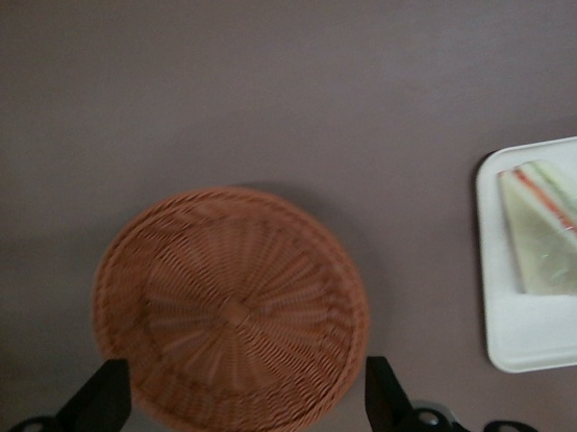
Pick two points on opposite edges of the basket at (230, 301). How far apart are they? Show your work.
True span: about 29.1 cm
Edges: (157, 204), (307, 425)
Apparent span = sqrt((307 - 157)^2 + (425 - 204)^2) = 267 px
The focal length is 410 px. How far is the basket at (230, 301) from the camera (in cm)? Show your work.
Depth = focal length * true span / apparent span = 410 * 29.1 / 267 = 44.7 cm
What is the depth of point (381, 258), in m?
0.46
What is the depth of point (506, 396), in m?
0.49
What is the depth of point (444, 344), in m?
0.48
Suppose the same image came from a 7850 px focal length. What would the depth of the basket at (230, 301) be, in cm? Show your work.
Depth = focal length * true span / apparent span = 7850 * 29.1 / 267 = 855.6 cm
